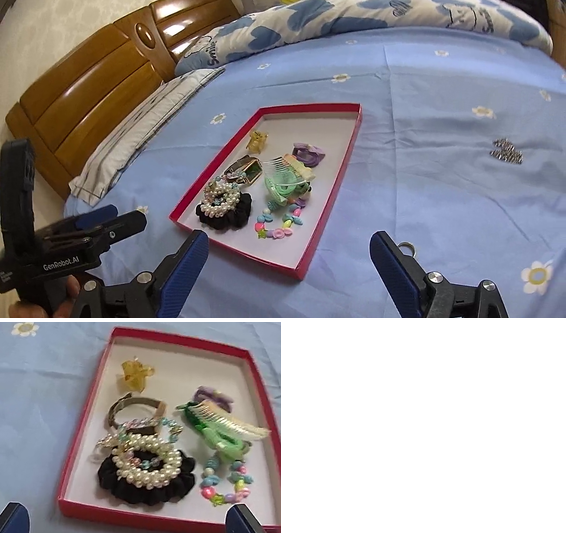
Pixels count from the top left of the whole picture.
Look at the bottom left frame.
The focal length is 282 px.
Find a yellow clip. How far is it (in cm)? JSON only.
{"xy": [136, 373], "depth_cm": 33.8}
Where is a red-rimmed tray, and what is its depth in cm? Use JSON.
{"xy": [265, 405], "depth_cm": 32.5}
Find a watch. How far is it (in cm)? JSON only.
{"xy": [136, 407], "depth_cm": 32.5}
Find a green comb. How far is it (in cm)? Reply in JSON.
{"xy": [219, 428], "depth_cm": 28.4}
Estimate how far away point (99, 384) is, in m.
0.34
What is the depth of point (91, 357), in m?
0.38
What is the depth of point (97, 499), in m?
0.24
